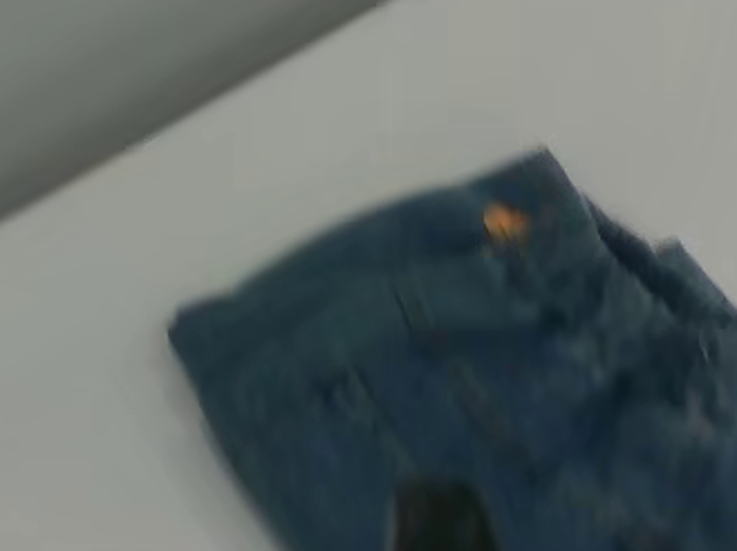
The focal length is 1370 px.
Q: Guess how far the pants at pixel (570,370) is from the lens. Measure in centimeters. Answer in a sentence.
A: The depth of the pants at pixel (570,370) is 68.4 cm.
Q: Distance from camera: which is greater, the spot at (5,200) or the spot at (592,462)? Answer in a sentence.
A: Seen from the camera, of the spot at (5,200) and the spot at (592,462) the further one is the spot at (5,200).
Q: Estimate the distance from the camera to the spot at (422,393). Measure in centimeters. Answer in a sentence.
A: Measured from the camera, the spot at (422,393) is 68.0 cm away.
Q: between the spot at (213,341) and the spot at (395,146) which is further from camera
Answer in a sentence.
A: Comparing how far the spot at (213,341) and the spot at (395,146) are from the camera, the farther is the spot at (395,146).
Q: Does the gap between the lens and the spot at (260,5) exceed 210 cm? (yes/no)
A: no
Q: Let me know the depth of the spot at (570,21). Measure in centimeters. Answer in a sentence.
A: Along the camera's viewing axis, the spot at (570,21) is 87.5 cm out.
